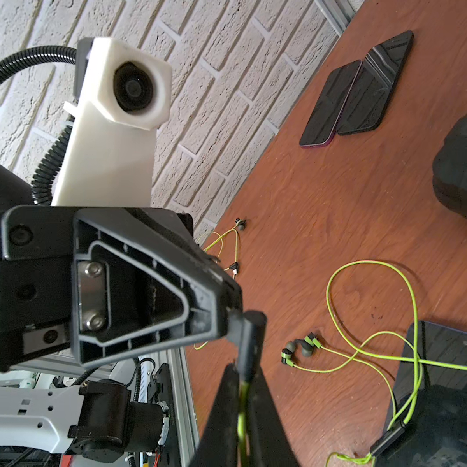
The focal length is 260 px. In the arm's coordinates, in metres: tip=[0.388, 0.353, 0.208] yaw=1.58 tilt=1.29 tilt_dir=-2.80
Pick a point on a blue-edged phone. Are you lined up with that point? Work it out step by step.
Blue-edged phone: pixel (457, 433)
Going straight down, the gripper lands at: (434, 417)
Offset right in the image ≈ 0.011 m
Offset up in the image ≈ -0.009 m
Image right, in the arm's axes = (cos(yaw), sin(yaw)) = (cos(1.58), sin(1.58)) = (-0.009, 1.000)
Image up, in the arm's axes = (-sin(yaw), cos(yaw)) = (-1.000, -0.009)
Move = offset right * image right + offset up * image up = 0.011 * (-0.009, 1.000) + (-0.009) * (-1.000, -0.009) = (0.009, 0.011) m
Target = tip + move = (0.388, 0.353) + (0.009, 0.011) = (0.397, 0.364) m
Distance to move = sqrt(0.009^2 + 0.011^2) = 0.014 m
Lined up (within 0.02 m)? 0.014 < 0.02, so yes
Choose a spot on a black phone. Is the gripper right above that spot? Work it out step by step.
Black phone: pixel (327, 109)
Going straight down, the gripper lands at: (434, 417)
Offset right in the image ≈ 0.001 m
Offset up in the image ≈ 0.396 m
Image right, in the arm's axes = (cos(yaw), sin(yaw)) = (cos(1.58), sin(1.58)) = (-0.009, 1.000)
Image up, in the arm's axes = (-sin(yaw), cos(yaw)) = (-1.000, -0.009)
Move = offset right * image right + offset up * image up = 0.001 * (-0.009, 1.000) + 0.396 * (-1.000, -0.009) = (-0.396, -0.003) m
Target = tip + move = (0.388, 0.353) + (-0.396, -0.003) = (-0.008, 0.350) m
Distance to move = sqrt((-0.396)^2 + (-0.003)^2) = 0.396 m
Lined up (within 0.02 m)? 0.396 >= 0.02, so no
